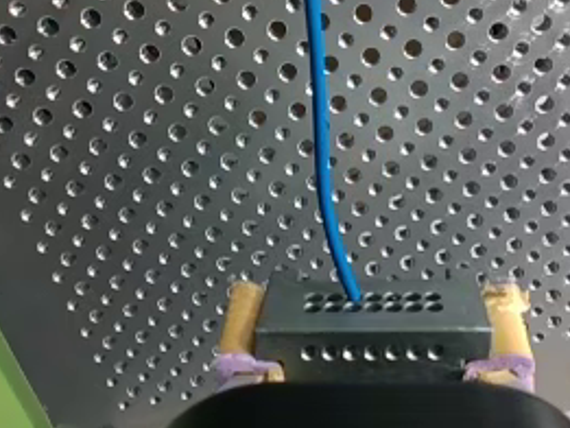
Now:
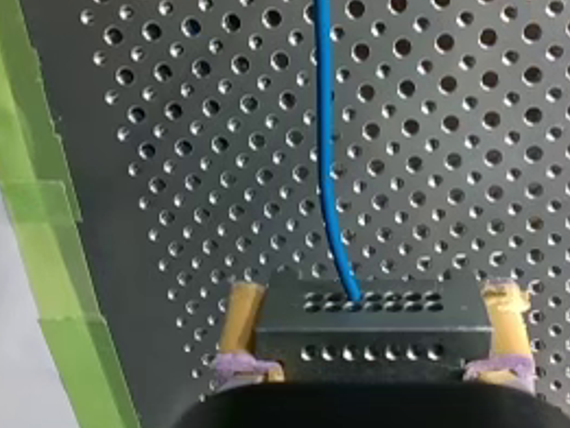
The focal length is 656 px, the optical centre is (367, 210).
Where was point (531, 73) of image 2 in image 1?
[405, 4]
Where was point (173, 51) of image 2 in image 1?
[13, 10]
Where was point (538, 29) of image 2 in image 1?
out of view
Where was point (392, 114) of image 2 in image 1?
[265, 60]
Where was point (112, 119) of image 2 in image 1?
out of view
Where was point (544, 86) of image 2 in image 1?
[419, 17]
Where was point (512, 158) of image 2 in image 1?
[395, 96]
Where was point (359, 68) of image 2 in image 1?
[222, 13]
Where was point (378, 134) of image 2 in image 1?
[254, 83]
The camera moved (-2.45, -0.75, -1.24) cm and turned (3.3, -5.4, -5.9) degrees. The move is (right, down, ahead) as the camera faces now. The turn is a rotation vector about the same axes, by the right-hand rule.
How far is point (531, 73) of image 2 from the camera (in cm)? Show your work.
In image 1: (405, 4)
Lens distortion: small
With the camera's turn undone = (405, 4) rotated by (-3.3, 5.4, 5.9) degrees = (485, 51)
Disparity in x = 485 − 531 = -46 px
Pixels from centre = 485 − 367 = 118 px
Depth = (focal length × move right − pixels from centre × move ahead) ÷ disparity = (656 × (-2.45) − 118 × (-1.24)) ÷ (-46) = (-1607.2 − (-146.32)) ÷ (-46) = -1460.88 ÷ (-46) = 31.8 cm
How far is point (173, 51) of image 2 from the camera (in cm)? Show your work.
In image 1: (13, 10)
Lens distortion: small
With the camera's turn undone = (13, 10) rotated by (-3.3, 5.4, 5.9) degrees = (113, 28)
Disparity in x = 113 − 173 = -60 px
Pixels from centre = 113 − 367 = -254 px
Depth = (focal length × move right − pixels from centre × move ahead) ÷ disparity = (656 × (-2.45) − (-254) × (-1.24)) ÷ (-60) = (-1607.2 − 314.96) ÷ (-60) = -1922.16 ÷ (-60) = 32.0 cm
